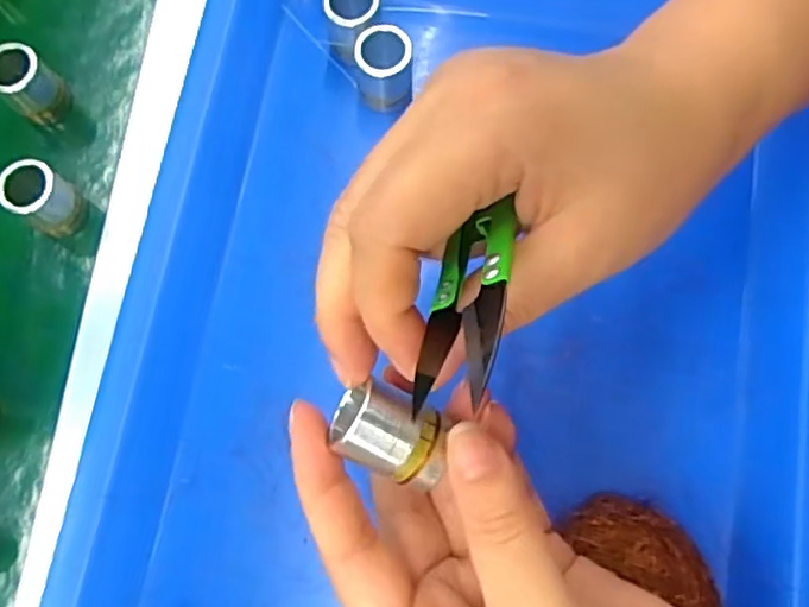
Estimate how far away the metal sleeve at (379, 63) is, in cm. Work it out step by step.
Endpoints: (382, 23), (383, 113)
Real span ~ 3.7 cm
Span in pixels = sqrt((383 - 382)**2 + (113 - 23)**2) = 90 px
Focal length ~ 720 px
Depth = focal length * real span / span in pixels = 720 * 3.7 / 90 = 29.6 cm
